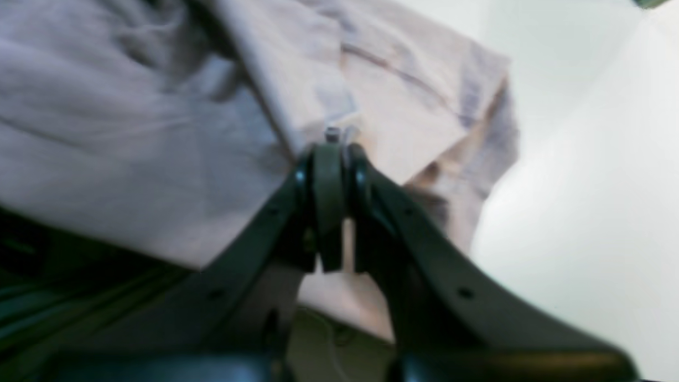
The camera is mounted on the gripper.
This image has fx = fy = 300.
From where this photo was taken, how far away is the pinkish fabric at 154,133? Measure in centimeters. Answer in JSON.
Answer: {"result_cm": 18.8}
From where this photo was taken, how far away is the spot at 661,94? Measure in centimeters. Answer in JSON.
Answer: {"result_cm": 29.1}
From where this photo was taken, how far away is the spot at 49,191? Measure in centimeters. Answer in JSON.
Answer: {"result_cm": 17.4}
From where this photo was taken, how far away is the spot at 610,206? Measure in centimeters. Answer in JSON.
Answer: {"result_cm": 26.7}
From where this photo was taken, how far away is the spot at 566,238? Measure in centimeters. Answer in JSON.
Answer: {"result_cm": 25.4}
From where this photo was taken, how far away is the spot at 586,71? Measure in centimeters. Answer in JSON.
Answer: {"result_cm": 27.1}
